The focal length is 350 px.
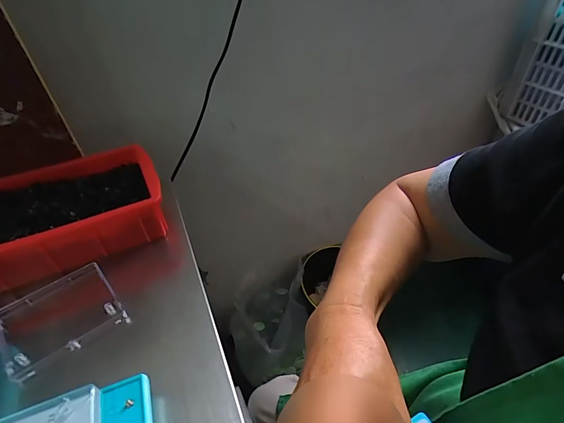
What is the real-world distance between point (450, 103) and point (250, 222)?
0.708 m

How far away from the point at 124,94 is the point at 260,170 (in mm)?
299

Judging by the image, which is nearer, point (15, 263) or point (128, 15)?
point (15, 263)

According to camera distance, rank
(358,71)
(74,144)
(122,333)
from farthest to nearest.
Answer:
1. (358,71)
2. (74,144)
3. (122,333)

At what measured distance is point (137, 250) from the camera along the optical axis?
41.8 centimetres

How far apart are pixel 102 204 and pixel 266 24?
0.906ft

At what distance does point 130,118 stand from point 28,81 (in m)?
0.193

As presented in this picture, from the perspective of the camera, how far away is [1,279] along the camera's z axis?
36.9 cm

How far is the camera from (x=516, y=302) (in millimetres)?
200

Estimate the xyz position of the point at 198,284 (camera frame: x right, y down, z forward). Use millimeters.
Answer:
(-86, 77, 375)

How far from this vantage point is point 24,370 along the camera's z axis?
0.317m

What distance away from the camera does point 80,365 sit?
321 millimetres

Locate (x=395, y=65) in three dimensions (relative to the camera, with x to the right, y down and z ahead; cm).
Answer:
(24.8, -31.7, 75.8)

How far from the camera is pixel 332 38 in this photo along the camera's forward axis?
50.6 centimetres

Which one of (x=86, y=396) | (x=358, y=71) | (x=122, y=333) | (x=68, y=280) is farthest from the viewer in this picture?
(x=358, y=71)

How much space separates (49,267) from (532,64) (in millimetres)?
1016

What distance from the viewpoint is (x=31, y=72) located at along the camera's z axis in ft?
1.267

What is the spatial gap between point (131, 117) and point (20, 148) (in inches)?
7.31

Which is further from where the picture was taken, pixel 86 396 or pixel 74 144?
pixel 74 144

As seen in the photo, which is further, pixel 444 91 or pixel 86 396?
pixel 444 91

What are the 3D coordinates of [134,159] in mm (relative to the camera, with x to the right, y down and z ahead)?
(-185, -66, 460)

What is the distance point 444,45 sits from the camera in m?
0.847

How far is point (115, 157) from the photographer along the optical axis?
1.496ft
